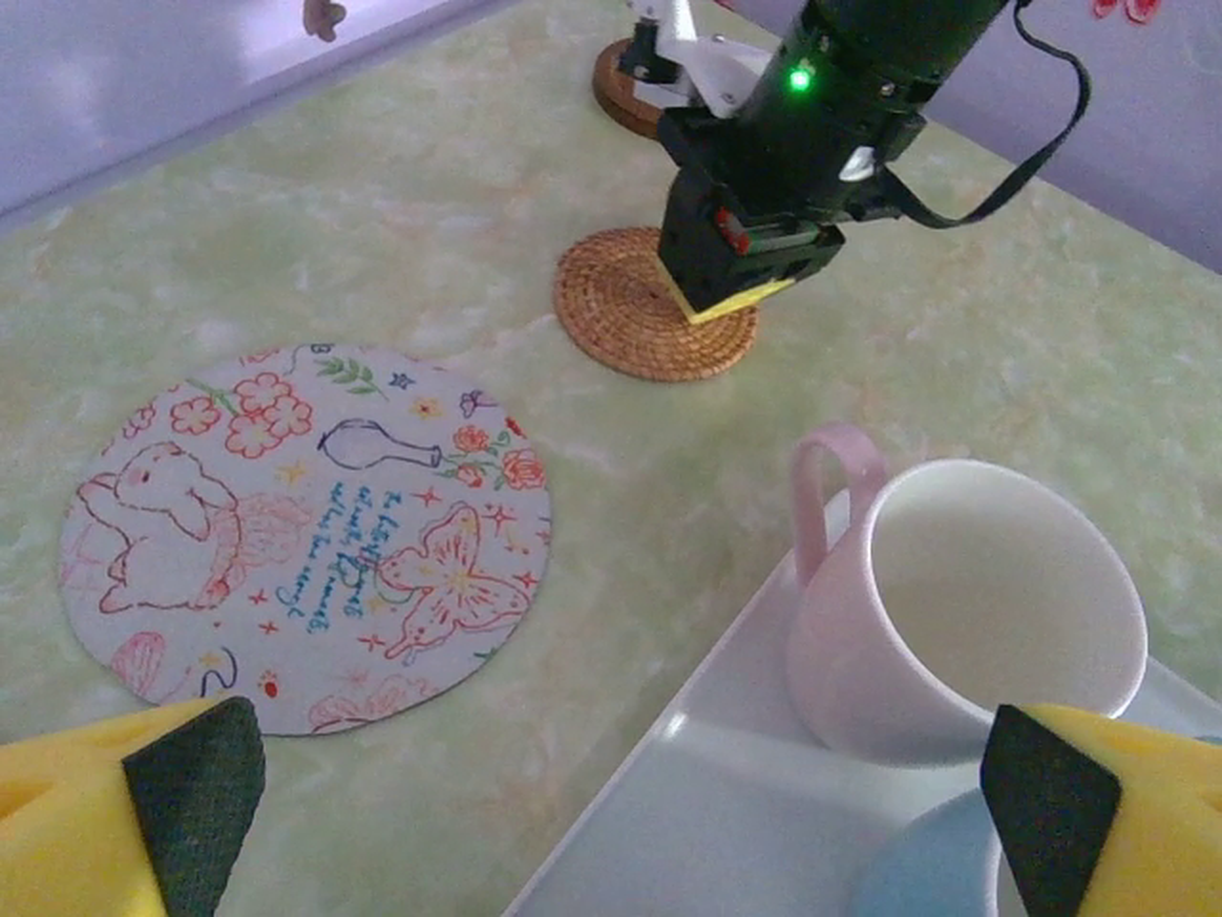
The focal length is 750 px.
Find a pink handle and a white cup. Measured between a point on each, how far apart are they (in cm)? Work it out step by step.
Pink handle: at (854, 449), depth ≈ 23.9 cm
White cup: at (969, 593), depth ≈ 25.6 cm
Offset across the image ≈ 6.7 cm
Depth offset = 25.6 - 23.9 = 1.7 cm
Total distance = √(offset across the image² + depth offset²) = √(6.7² + 1.7²) = 6.9 cm
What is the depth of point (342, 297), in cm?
36.3
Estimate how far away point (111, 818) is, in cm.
7.2
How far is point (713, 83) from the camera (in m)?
0.302
